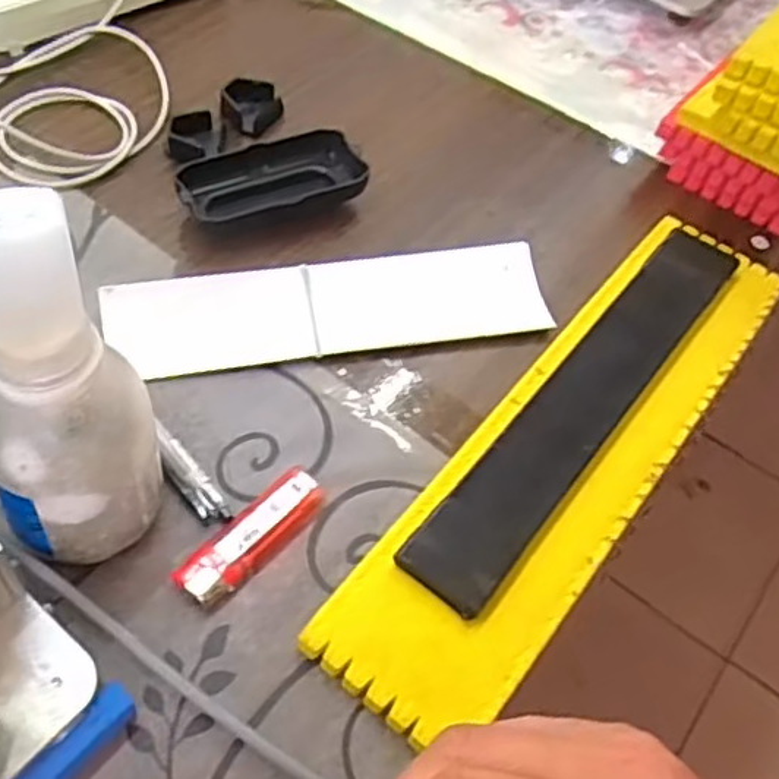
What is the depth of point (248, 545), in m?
0.375
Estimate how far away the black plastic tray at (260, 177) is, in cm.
50.7
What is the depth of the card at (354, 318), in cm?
45.8
